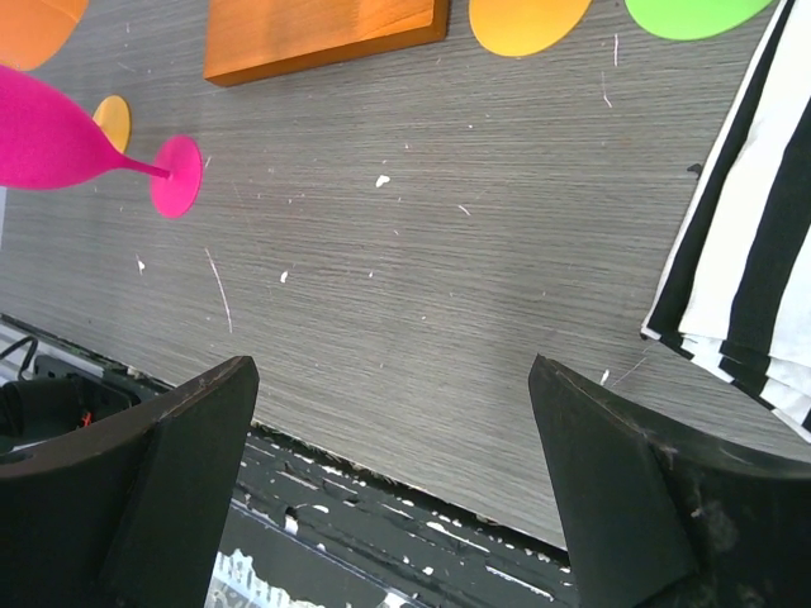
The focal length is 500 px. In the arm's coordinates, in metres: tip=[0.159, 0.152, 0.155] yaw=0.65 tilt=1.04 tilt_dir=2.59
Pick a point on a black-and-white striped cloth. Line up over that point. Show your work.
Black-and-white striped cloth: pixel (730, 309)
Going straight down, the gripper lands at: (537, 355)
Error right in the picture ≈ 0.091 m
Error up in the picture ≈ 0.021 m
Picture right, in the arm's axes = (cos(yaw), sin(yaw)) = (cos(0.65), sin(0.65)) = (0.796, 0.605)
Picture up, in the arm's axes = (-sin(yaw), cos(yaw)) = (-0.605, 0.796)
Move = error right · picture right + error up · picture up = 0.091 · (0.796, 0.605) + 0.021 · (-0.605, 0.796) = (0.060, 0.072) m
Target = tip + move = (0.159, 0.152) + (0.060, 0.072) = (0.219, 0.224) m
Distance to move = √(0.060² + 0.072²) = 0.094 m
Lined up before the move (within 0.02 m)? 0.094 ≥ 0.02, so no
